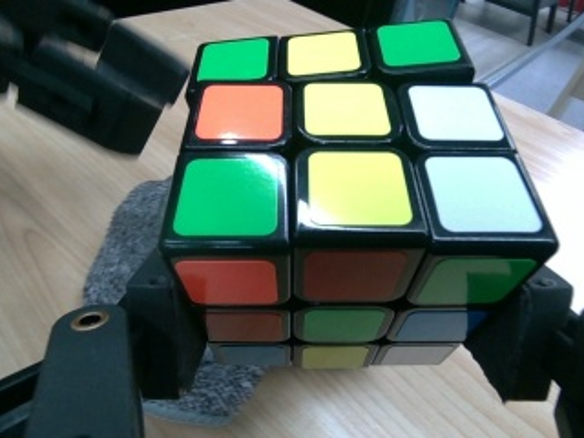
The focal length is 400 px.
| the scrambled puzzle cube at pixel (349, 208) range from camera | 7 cm. |
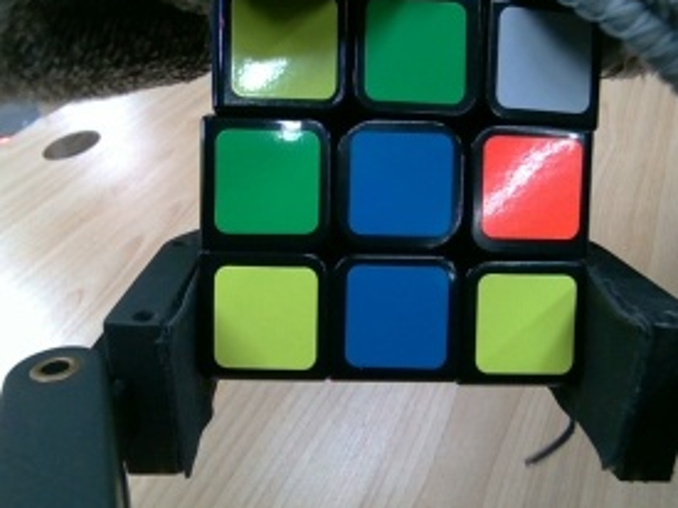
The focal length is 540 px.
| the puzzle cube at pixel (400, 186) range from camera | 8 cm. |
